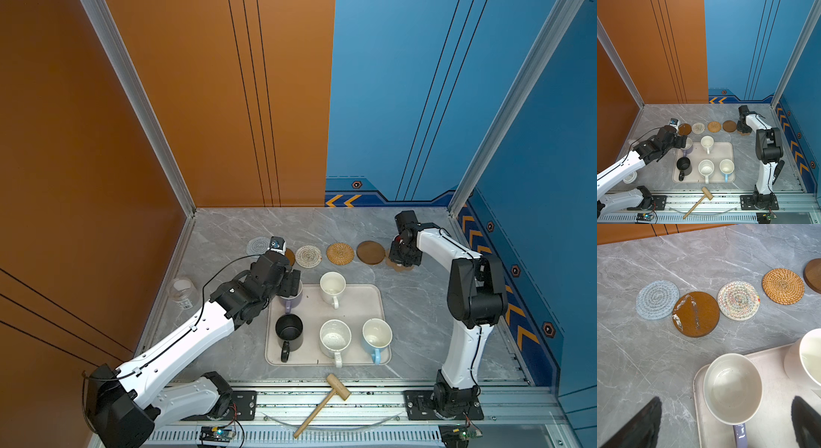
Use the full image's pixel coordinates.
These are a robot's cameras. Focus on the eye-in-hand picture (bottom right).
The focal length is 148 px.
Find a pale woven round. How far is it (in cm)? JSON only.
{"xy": [657, 299], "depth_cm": 36.3}
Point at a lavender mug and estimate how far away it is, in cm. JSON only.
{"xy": [732, 386], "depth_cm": 28.9}
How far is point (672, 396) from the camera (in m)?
0.285
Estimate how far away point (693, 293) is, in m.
0.365
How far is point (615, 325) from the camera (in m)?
0.344
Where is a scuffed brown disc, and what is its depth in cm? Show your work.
Location: (696, 314)
Edges: (672, 314), (719, 314)
Size in the image = 719 - 672 = 47 px
Actual size ≈ 10.9 cm
Depth = focal length · actual size / size in the image = 148 · 10.9 / 47 = 34.3 cm
